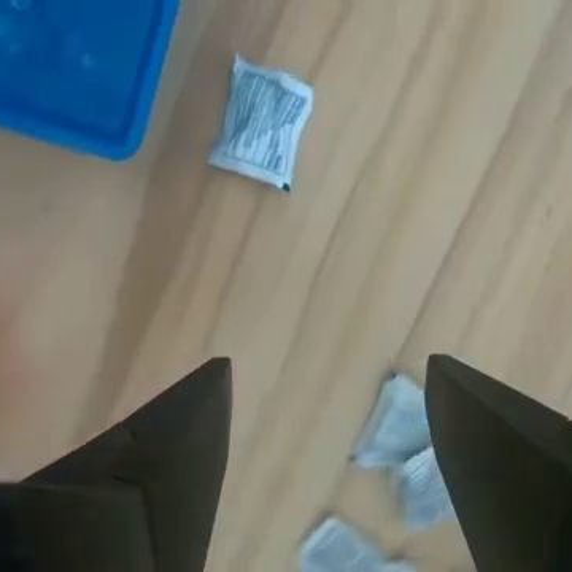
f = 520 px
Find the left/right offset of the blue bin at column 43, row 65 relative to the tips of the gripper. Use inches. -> 4.4 in left to line up with the blue bin at column 43, row 65.
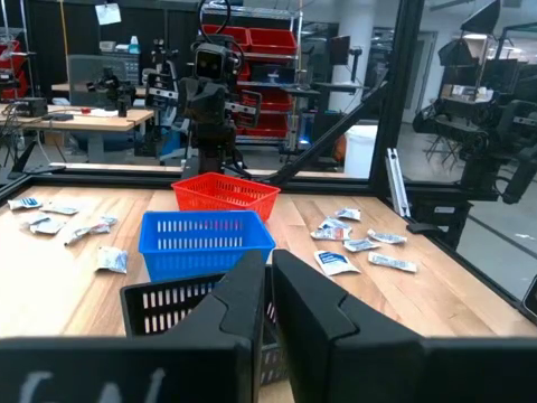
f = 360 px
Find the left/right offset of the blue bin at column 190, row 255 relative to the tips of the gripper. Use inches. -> 2.4 in left to line up with the blue bin at column 190, row 255.
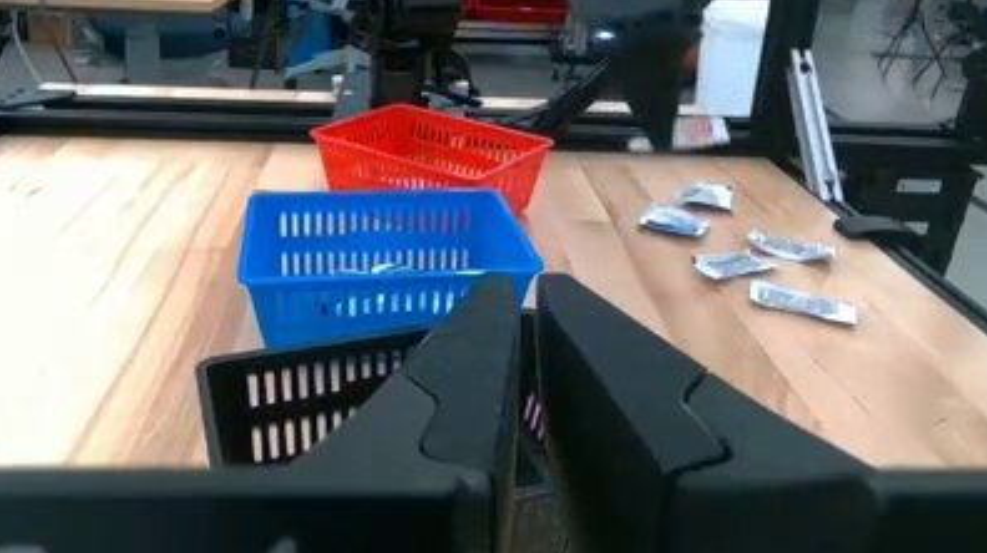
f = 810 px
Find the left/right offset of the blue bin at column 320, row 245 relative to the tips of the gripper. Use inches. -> 3.7 in left to line up with the blue bin at column 320, row 245.
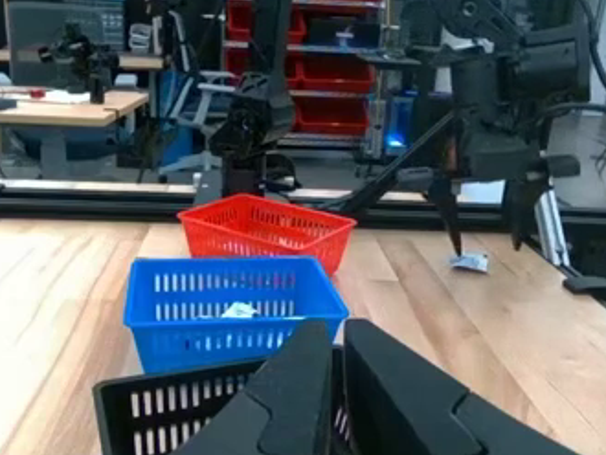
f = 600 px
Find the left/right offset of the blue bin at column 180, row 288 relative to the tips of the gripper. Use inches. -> 3.8 in left to line up with the blue bin at column 180, row 288.
